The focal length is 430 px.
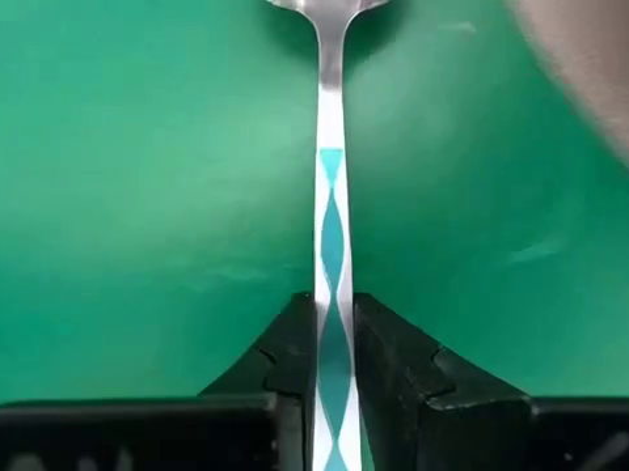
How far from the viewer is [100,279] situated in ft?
0.388

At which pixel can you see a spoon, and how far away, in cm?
[330,224], 10.4 cm

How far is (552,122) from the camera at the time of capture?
4.46 inches

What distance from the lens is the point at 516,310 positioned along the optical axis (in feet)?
0.378

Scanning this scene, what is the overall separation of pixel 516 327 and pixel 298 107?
83mm

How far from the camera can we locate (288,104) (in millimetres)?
115

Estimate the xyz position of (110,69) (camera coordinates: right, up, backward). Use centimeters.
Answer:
(-5.7, 4.6, -11.6)

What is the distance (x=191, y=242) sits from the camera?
117mm

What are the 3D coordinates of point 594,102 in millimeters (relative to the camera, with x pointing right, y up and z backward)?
(73, 35, -113)

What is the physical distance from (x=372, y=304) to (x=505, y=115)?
62 millimetres

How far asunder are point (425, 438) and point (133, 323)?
0.290ft

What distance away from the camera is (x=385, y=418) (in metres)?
0.079

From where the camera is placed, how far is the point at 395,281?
0.380ft

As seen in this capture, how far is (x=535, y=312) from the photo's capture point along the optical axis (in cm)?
11.5
